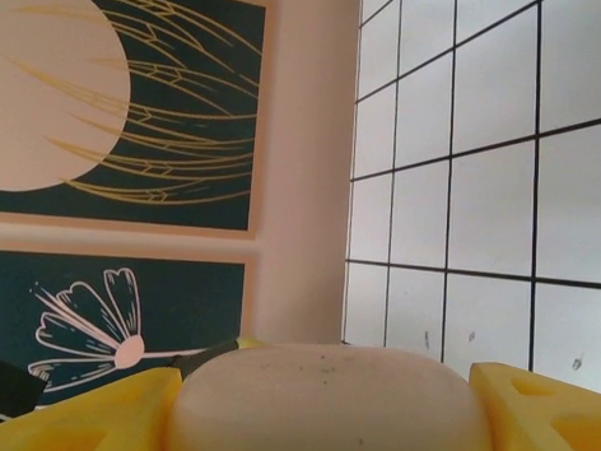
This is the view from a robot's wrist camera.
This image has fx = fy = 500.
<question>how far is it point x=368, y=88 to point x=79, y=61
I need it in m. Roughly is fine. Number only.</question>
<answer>0.35</answer>
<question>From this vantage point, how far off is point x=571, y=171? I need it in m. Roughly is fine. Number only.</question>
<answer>0.32</answer>
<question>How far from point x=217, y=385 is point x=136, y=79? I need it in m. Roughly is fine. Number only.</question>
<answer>0.62</answer>
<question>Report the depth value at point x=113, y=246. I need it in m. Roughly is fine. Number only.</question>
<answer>0.62</answer>
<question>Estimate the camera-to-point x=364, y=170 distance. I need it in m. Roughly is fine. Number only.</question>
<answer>0.60</answer>
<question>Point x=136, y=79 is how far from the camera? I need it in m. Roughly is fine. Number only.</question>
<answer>0.63</answer>
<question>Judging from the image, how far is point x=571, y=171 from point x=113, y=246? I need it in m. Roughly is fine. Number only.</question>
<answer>0.50</answer>
